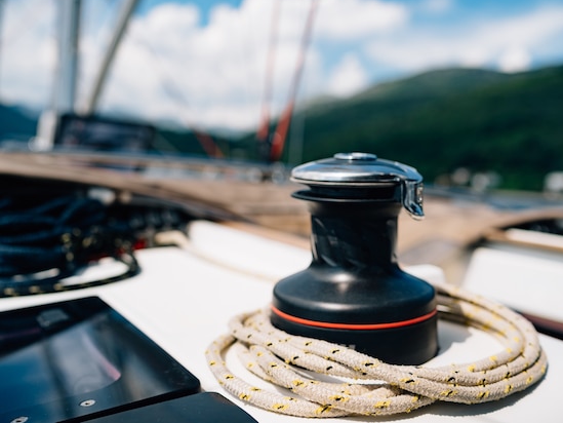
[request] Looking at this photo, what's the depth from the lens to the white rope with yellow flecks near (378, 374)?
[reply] Roughly 63.9 centimetres from the viewpoint.
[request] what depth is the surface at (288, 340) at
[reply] Around 70.4 centimetres.
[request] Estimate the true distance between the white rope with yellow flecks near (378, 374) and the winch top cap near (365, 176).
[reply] Best guess: 17.6 centimetres.
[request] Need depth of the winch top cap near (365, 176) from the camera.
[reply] About 69.0 centimetres.
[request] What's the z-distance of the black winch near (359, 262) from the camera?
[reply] The depth is 74.2 centimetres.
